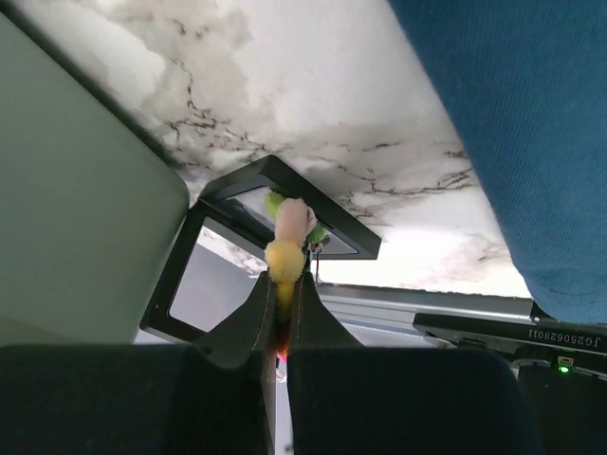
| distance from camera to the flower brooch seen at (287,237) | 131 mm |
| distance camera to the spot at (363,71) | 91 mm |
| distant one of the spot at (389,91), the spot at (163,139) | the spot at (163,139) |
